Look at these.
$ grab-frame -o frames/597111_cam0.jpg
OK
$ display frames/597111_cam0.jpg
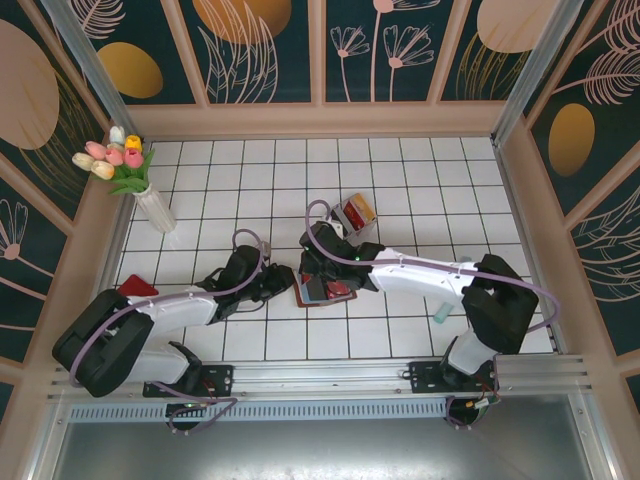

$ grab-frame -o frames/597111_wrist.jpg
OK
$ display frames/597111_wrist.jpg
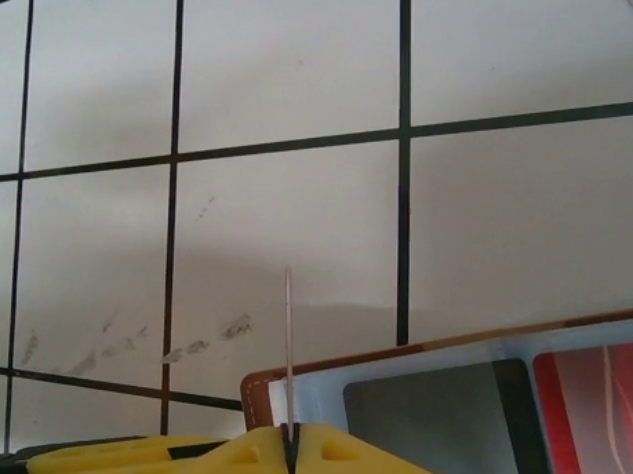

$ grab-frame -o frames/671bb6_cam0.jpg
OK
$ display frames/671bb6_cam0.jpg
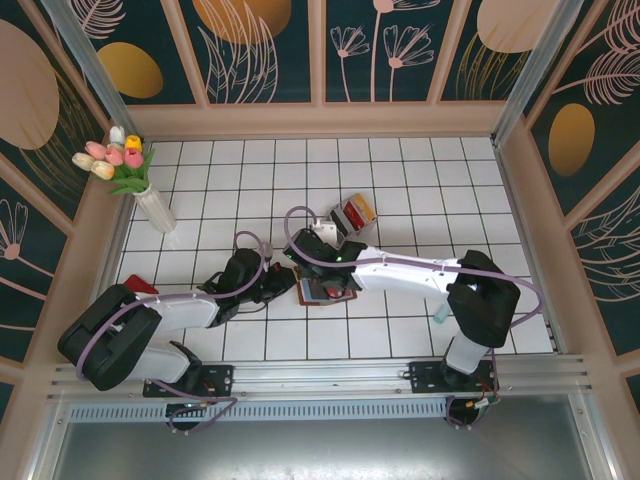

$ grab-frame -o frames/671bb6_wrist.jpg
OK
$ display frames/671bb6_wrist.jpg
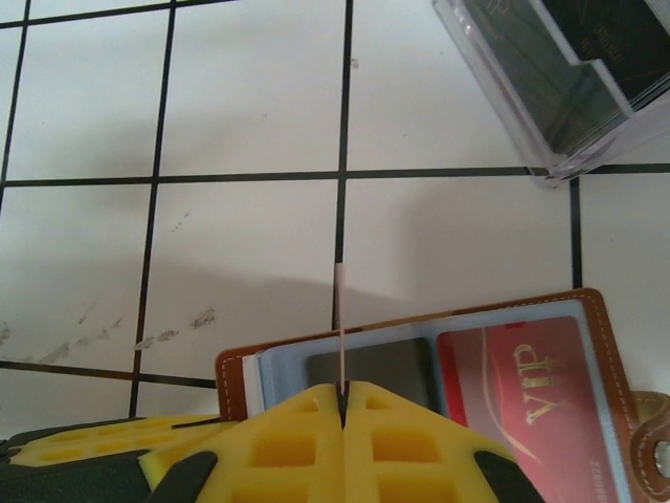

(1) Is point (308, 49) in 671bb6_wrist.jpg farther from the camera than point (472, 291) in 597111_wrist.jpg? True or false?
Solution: true
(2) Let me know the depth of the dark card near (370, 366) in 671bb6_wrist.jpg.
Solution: 6.4 in
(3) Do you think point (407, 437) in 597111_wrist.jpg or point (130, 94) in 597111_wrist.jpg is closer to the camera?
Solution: point (407, 437) in 597111_wrist.jpg
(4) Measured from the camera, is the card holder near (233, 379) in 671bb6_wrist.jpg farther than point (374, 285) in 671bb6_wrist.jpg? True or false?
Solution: false
